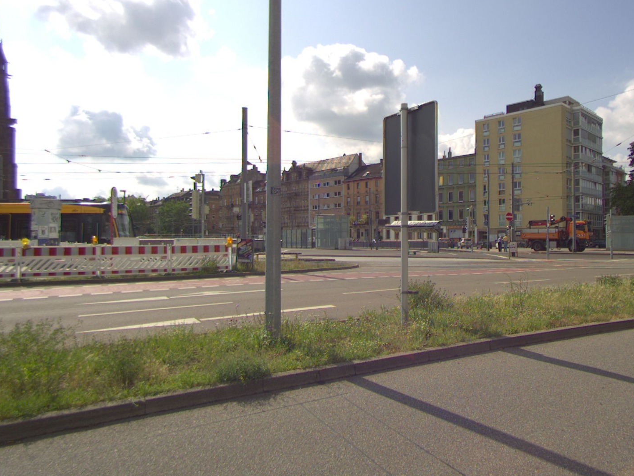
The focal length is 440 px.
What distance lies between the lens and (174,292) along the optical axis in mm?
11291

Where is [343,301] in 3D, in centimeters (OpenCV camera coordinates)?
(60, 137, 993)

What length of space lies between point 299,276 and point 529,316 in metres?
9.47

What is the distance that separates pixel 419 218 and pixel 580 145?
79.4 metres

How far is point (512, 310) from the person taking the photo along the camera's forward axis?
23.9ft

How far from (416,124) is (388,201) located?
126 centimetres

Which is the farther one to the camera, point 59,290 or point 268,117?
point 59,290

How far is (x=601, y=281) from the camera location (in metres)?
11.3

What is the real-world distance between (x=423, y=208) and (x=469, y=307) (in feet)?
7.81

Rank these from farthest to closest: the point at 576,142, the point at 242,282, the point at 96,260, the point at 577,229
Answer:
the point at 576,142 → the point at 577,229 → the point at 96,260 → the point at 242,282

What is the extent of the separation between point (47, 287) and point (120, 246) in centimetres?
307

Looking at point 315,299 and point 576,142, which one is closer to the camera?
point 315,299

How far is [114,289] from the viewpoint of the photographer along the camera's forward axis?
466 inches

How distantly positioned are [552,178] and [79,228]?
6902cm

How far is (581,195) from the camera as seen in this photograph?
72.2 m

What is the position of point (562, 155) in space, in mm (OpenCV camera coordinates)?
(40546, -13102, 69933)

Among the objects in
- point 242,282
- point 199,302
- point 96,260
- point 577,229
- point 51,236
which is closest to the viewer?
point 199,302

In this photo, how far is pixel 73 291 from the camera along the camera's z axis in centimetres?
1153

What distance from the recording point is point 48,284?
1298 centimetres

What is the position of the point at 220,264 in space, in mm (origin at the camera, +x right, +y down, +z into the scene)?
(-3566, 945, 16643)

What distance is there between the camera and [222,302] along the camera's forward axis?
9.69 m

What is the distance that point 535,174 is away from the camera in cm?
7185
